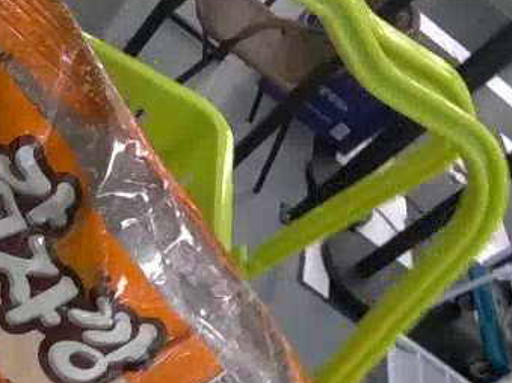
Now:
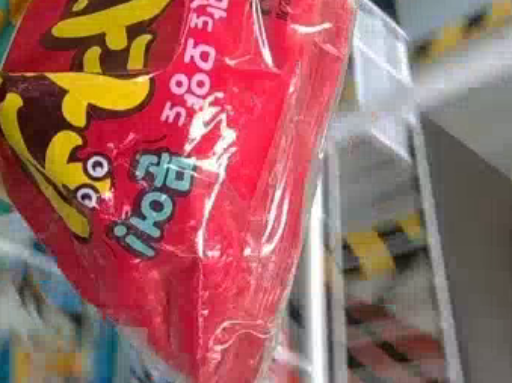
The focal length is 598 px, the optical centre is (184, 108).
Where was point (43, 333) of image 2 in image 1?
out of view
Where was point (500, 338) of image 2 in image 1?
out of view
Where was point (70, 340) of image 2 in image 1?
out of view
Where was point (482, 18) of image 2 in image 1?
out of view
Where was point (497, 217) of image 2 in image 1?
out of view
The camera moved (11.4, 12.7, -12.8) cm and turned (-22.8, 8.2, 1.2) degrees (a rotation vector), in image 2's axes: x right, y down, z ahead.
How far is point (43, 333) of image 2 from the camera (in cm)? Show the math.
Match in image 1: out of view, so can't triangulate
Depth ≈ 41.5 cm
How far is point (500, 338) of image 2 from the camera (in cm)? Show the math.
Match in image 1: out of view, so can't triangulate
Depth ≈ 94.2 cm
